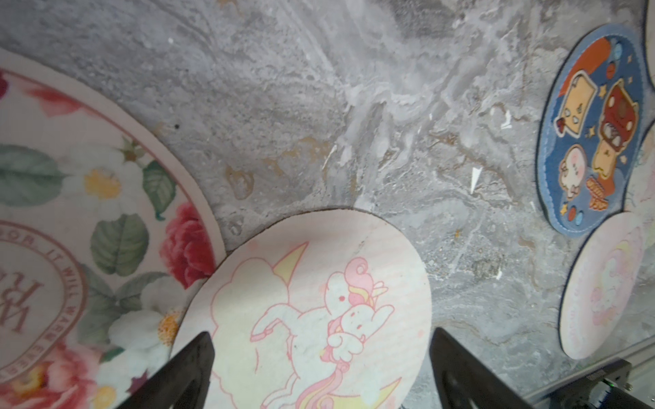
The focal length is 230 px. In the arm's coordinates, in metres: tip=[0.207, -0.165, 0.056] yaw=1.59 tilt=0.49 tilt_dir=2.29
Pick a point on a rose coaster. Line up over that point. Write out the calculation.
Rose coaster: at (112, 249)
Going straight down, the gripper lands at: (295, 287)
Error right in the picture ≈ -0.081 m
Error up in the picture ≈ 0.033 m
Picture right, in the arm's axes = (cos(yaw), sin(yaw)) = (cos(1.59), sin(1.59)) = (-0.019, 1.000)
Picture up, in the arm's axes = (-sin(yaw), cos(yaw)) = (-1.000, -0.019)
Move = error right × picture right + error up × picture up = -0.081 × (-0.019, 1.000) + 0.033 × (-1.000, -0.019) = (-0.031, -0.082) m
Target = tip + move = (0.207, -0.165) + (-0.031, -0.082) = (0.176, -0.247) m
Length of the move = √((-0.031)² + (-0.082)²) = 0.088 m
Lined up already (within 0.02 m)? 0.088 ≥ 0.02, so no
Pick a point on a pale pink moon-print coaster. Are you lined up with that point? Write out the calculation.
Pale pink moon-print coaster: at (312, 308)
Going straight down, the gripper lands at: (295, 287)
Error right in the picture ≈ 0.010 m
Error up in the picture ≈ -0.015 m
Picture right, in the arm's axes = (cos(yaw), sin(yaw)) = (cos(1.59), sin(1.59)) = (-0.019, 1.000)
Picture up, in the arm's axes = (-sin(yaw), cos(yaw)) = (-1.000, -0.019)
Move = error right × picture right + error up × picture up = 0.010 × (-0.019, 1.000) + (-0.015) × (-1.000, -0.019) = (0.015, 0.010) m
Target = tip + move = (0.207, -0.165) + (0.015, 0.010) = (0.222, -0.155) m
Length of the move = √(0.015² + 0.010²) = 0.018 m
Lined up (within 0.02 m)? 0.018 < 0.02, so yes
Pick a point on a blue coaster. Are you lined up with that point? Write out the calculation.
Blue coaster: at (592, 128)
Going straight down, the gripper lands at: (295, 287)
Error right in the picture ≈ 0.288 m
Error up in the picture ≈ 0.096 m
Picture right, in the arm's axes = (cos(yaw), sin(yaw)) = (cos(1.59), sin(1.59)) = (-0.019, 1.000)
Picture up, in the arm's axes = (-sin(yaw), cos(yaw)) = (-1.000, -0.019)
Move = error right × picture right + error up × picture up = 0.288 × (-0.019, 1.000) + 0.096 × (-1.000, -0.019) = (-0.101, 0.286) m
Target = tip + move = (0.207, -0.165) + (-0.101, 0.286) = (0.106, 0.121) m
Length of the move = √((-0.101)² + 0.286²) = 0.303 m
Lined up (within 0.02 m)? 0.303 ≥ 0.02, so no
